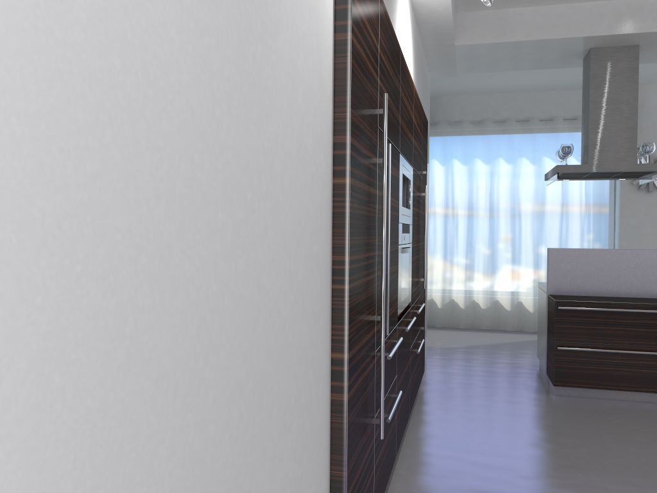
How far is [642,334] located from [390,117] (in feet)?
11.0

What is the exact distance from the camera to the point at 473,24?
531 centimetres

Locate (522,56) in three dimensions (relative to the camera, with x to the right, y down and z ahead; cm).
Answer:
(193, -189, 566)

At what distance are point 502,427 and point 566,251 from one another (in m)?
2.02

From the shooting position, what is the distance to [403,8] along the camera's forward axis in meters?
3.91

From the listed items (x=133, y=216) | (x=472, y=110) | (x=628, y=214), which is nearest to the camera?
(x=133, y=216)

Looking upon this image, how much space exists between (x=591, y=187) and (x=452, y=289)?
8.05ft

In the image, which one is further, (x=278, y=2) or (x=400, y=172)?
(x=400, y=172)

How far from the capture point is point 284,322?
1476 mm

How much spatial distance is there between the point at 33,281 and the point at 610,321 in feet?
16.8

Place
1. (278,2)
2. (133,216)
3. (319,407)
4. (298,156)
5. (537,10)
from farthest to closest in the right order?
(537,10) > (319,407) > (298,156) > (278,2) > (133,216)

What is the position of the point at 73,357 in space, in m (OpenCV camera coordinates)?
(-0.31, 0.13, 0.69)

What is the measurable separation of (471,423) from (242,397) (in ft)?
11.4

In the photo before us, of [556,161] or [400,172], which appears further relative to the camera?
[556,161]

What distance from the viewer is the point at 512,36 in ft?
17.1

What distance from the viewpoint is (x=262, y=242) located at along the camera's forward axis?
1307 millimetres

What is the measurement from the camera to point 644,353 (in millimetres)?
4796

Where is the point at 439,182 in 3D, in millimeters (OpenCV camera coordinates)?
(1668, -962, 8575)

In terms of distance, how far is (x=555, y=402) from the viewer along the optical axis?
4.86 metres

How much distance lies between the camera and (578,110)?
8.16m

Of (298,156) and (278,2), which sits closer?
(278,2)

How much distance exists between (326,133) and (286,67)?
17.3 inches

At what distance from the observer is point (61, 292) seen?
2.18 ft
